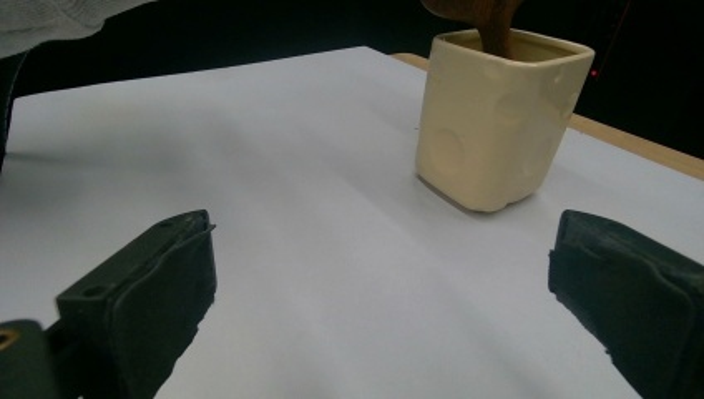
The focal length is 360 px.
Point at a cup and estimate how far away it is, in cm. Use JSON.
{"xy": [498, 117], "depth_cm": 21.4}
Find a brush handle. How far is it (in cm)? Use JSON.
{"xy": [497, 25], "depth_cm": 23.1}
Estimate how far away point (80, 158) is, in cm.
31.1
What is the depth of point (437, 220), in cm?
25.9
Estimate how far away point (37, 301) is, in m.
0.195
